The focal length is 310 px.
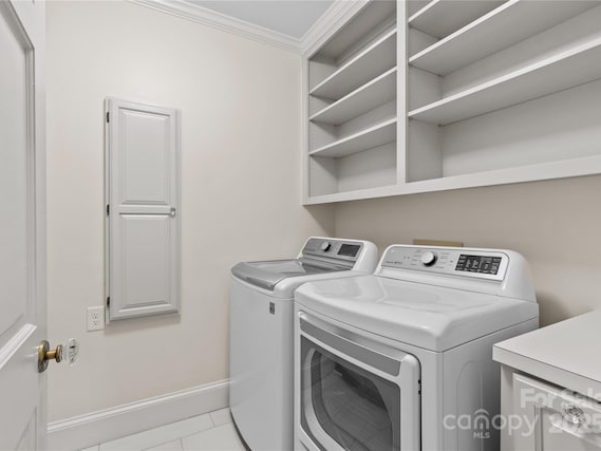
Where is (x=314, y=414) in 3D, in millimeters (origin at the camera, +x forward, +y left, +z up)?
(1221, -51, -734)

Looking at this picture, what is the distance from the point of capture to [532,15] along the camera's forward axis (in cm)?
118

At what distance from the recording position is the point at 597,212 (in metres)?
1.17

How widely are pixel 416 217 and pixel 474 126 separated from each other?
0.56 metres

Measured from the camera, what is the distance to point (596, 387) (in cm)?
66

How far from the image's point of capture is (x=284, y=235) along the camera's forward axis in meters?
2.28

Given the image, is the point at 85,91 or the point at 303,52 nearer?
the point at 85,91

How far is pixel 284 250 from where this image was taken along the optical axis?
228cm

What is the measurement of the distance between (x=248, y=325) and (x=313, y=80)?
5.85 ft

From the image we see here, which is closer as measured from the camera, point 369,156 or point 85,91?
point 85,91

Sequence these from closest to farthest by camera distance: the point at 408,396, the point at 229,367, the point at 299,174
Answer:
the point at 408,396 → the point at 229,367 → the point at 299,174

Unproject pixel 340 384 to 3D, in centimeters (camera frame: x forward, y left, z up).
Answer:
(109, -14, -55)

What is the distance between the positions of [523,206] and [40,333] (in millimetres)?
1756

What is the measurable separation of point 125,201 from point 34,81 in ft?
3.50

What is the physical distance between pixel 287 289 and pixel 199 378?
1113 mm

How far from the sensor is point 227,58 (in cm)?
207

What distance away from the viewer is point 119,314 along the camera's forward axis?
170 cm

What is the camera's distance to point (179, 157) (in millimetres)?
1871

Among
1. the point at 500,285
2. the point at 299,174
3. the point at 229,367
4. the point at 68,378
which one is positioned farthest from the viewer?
the point at 299,174

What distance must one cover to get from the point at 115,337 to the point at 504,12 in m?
2.33

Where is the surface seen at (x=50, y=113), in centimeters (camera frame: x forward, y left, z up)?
(157, 128, 57)

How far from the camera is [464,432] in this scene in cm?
84

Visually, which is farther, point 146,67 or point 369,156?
point 369,156
